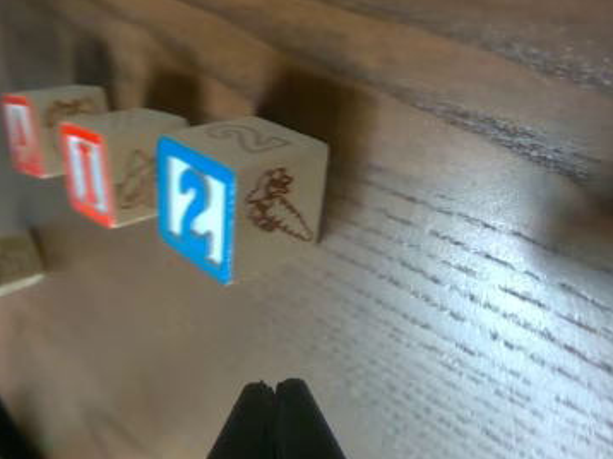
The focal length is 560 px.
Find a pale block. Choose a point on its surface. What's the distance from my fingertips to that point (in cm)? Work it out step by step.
Where the fingertips would meet: pixel (265, 424), depth ≈ 9.5 cm
Pale block: pixel (38, 110), depth ≈ 19.8 cm
Ahead = object depth - fingertip depth = 19.8 - 9.5 = 10.3 cm
Right of the fingertips ≈ -8.1 cm
Down from the fingertips ≈ -7.4 cm
Straight-line distance = √(ahead² + right² + down²) = √(10.3² + (-8.1)² + (-7.4)²) = 15.0 cm
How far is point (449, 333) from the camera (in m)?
0.123
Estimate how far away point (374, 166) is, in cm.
12.7
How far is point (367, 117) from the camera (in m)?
0.124
